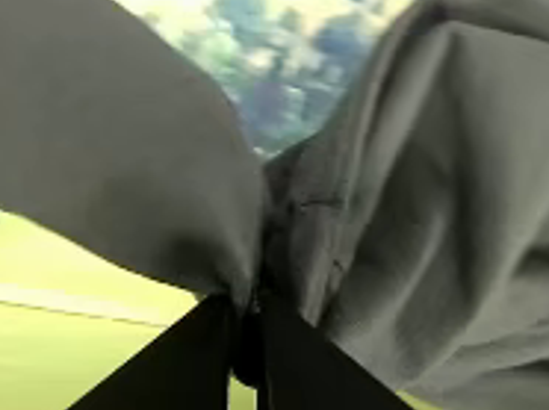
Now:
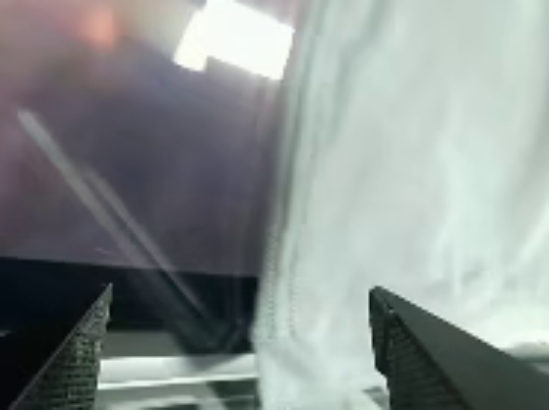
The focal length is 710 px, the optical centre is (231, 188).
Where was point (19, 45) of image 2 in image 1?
out of view
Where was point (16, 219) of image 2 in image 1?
out of view
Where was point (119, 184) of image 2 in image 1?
out of view
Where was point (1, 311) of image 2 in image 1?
out of view
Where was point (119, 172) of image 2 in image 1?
out of view
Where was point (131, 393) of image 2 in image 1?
out of view
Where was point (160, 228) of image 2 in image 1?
out of view
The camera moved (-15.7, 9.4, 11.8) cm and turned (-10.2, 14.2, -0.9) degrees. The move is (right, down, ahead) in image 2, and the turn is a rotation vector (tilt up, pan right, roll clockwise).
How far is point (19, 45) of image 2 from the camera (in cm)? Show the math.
Match in image 1: out of view, so can't triangulate
Depth ≈ 14.9 cm
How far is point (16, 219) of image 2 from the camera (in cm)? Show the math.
Match in image 1: out of view, so can't triangulate
Depth ≈ 17.1 cm
